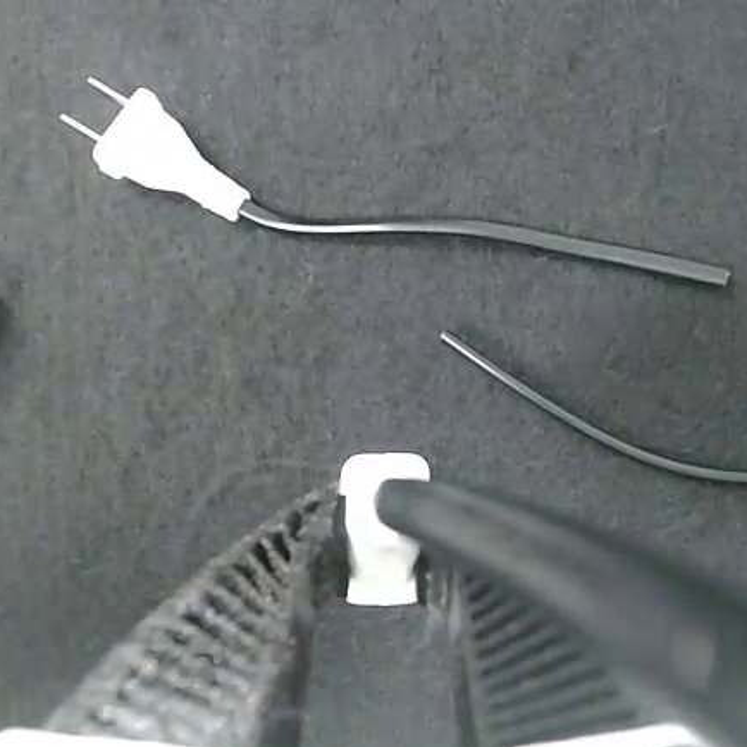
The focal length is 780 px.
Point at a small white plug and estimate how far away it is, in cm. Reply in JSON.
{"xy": [145, 147], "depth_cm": 21.0}
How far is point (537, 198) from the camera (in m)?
0.198
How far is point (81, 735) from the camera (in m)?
0.080
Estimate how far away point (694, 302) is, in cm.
19.2
